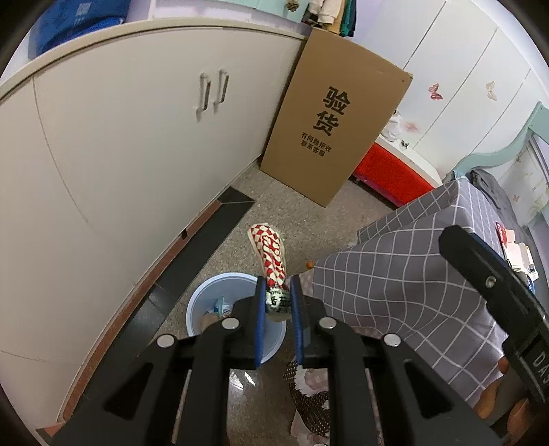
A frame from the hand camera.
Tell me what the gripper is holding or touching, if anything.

The gripper is holding a crumpled red-and-white patterned item between its black jaws.

In terms of depth, which comes first from the camera: the crumpled red-and-white patterned snack wrapper at (273, 260) or the dark strip at (209, 240)? Answer in JSON.

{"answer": "crumpled red-and-white patterned snack wrapper"}

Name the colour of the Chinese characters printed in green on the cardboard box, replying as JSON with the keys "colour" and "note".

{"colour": "black", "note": "The characters on the cardboard box are black, not green."}

Is the spot at pixel (235, 317) nearer the camera than the spot at pixel (252, 405) is? Answer in JSON.

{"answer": true}

Next: the spot at pixel (411, 177) or the spot at pixel (211, 116), which is closer to the camera? Answer in JSON.

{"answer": "spot at pixel (211, 116)"}

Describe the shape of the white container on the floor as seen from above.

The white container is round.

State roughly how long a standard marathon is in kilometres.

A standard marathon is about 42.2 kilometres long.

